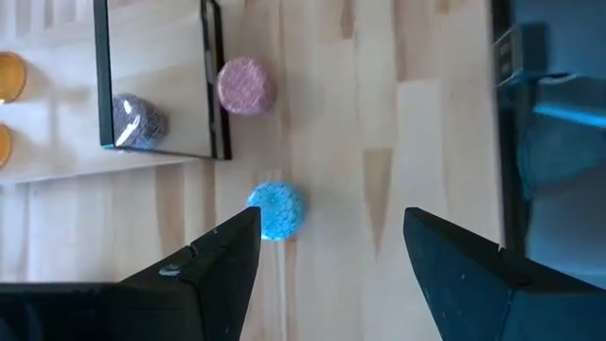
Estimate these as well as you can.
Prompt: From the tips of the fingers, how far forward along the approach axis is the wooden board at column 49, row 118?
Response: Along the tool axis, the wooden board at column 49, row 118 sits beyond the tool tip by 26.7cm.

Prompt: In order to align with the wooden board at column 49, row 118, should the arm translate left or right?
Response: With the gripper as reference, the wooden board at column 49, row 118 sits to the left.

